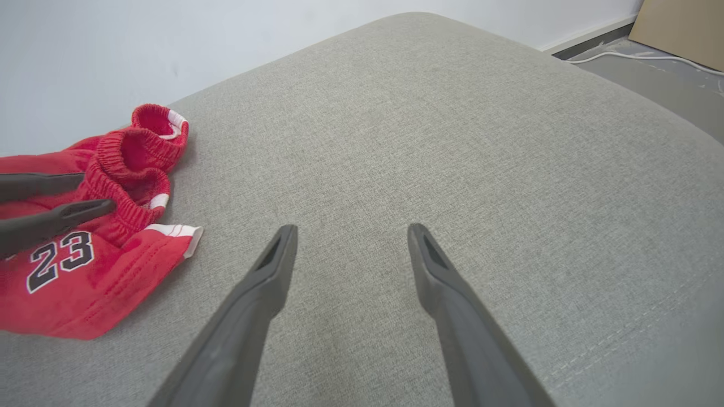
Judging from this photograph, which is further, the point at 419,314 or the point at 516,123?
the point at 516,123

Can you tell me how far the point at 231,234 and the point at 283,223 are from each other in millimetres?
38

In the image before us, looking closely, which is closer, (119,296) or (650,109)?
(119,296)

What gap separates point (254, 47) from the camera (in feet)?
1.677

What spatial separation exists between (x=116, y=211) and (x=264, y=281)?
179 millimetres

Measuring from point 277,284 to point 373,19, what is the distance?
62.1 centimetres

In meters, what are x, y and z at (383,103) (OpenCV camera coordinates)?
(0.021, -0.091, 0.253)

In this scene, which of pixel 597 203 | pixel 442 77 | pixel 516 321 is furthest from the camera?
pixel 442 77

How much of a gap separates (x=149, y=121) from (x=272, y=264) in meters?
0.244

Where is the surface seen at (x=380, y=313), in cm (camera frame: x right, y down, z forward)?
(1.1, 6.1, 15.0)

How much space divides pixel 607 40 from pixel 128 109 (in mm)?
1360

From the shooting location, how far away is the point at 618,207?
0.529 ft

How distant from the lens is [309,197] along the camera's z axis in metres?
0.199

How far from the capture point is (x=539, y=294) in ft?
0.472

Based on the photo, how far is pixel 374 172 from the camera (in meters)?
0.203

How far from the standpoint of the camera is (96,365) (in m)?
0.154

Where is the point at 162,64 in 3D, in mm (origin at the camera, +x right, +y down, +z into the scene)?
(-348, -242, 472)

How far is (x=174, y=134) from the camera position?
24.6cm

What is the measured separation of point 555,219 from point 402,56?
0.777 ft

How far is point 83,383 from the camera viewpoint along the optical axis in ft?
0.488

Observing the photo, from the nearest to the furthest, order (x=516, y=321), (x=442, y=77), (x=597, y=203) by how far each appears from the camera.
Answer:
(x=516, y=321) → (x=597, y=203) → (x=442, y=77)

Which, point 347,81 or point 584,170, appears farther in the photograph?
point 347,81

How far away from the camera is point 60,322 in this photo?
0.463 feet
